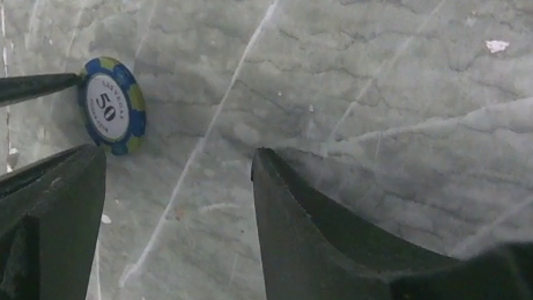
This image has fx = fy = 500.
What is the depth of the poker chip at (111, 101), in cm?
20.2
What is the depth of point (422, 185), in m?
0.121
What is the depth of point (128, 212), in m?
0.210
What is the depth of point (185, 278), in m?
0.194
